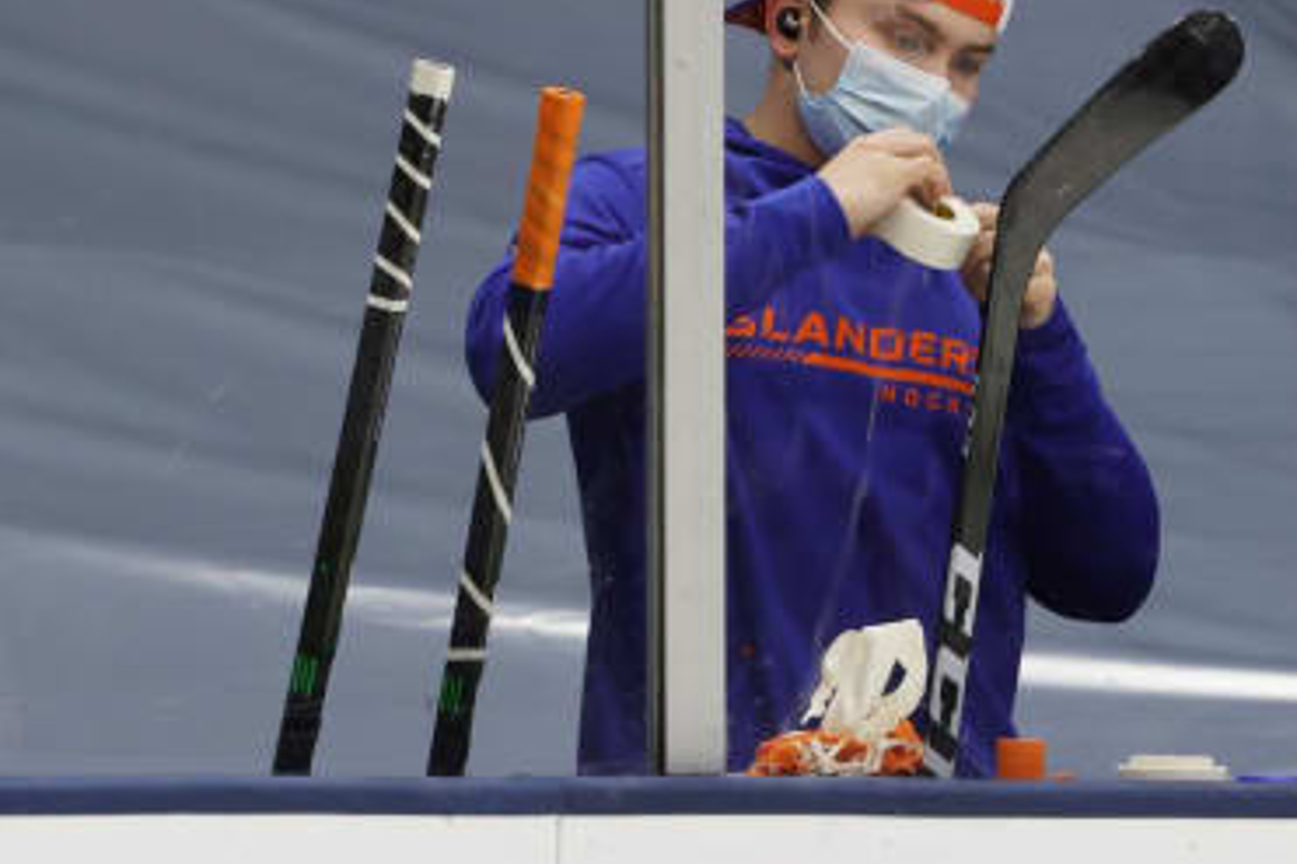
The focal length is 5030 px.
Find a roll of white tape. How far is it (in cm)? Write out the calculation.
Position in the image: (931, 232)
Endpoints: (872, 229), (977, 236)
Span in pixels = sqrt((977 - 872)^2 + (236 - 229)^2) = 105 px
True span ≈ 8.4 cm
Depth = focal length * true span / span in pixels = 5030 * 8.4 / 105 = 402.4 cm
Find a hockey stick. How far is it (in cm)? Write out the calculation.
Position in the image: (1012, 267)
Endpoints: (928, 764), (1193, 15)
Span in pixels = sqrt((1193 - 928)^2 + (764 - 15)^2) = 794 px
True span ≈ 65.0 cm
Depth = focal length * true span / span in pixels = 5030 * 65.0 / 794 = 411.8 cm
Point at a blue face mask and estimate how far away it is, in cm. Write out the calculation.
Position in the image: (879, 99)
Endpoints: (798, 92), (966, 106)
Span in pixels = sqrt((966 - 798)^2 + (106 - 92)^2) = 169 px
True span ≈ 13.8 cm
Depth = focal length * true span / span in pixels = 5030 * 13.8 / 169 = 410.7 cm
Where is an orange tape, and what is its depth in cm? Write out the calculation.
Position in the image: (547, 187)
Endpoints: (529, 288), (564, 89)
Span in pixels = sqrt((564 - 529)^2 + (288 - 89)^2) = 202 px
True span ≈ 15.8 cm
Depth = focal length * true span / span in pixels = 5030 * 15.8 / 202 = 393.4 cm
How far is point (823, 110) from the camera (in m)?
4.143
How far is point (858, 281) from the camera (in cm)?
405.2
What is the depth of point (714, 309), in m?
3.790
